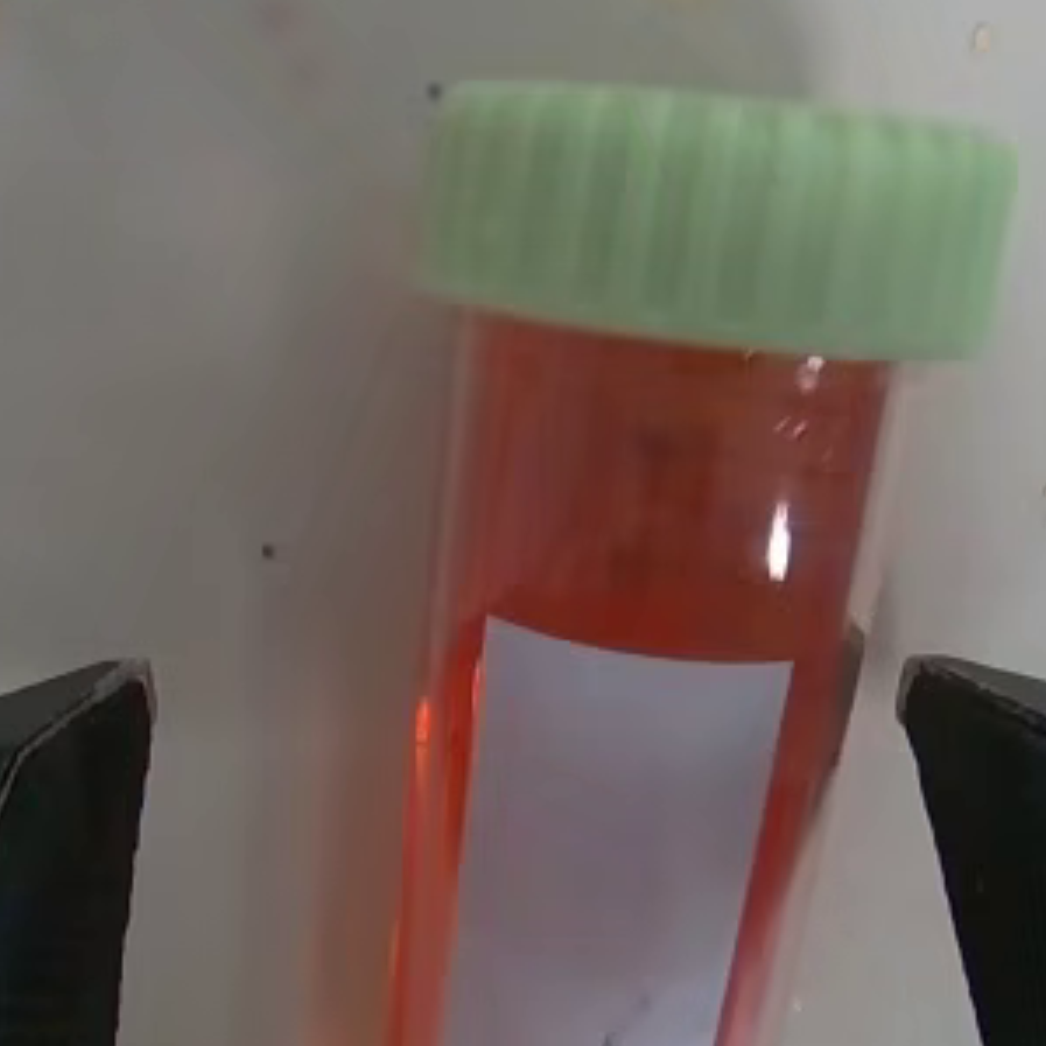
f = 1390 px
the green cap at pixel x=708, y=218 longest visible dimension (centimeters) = 3.5
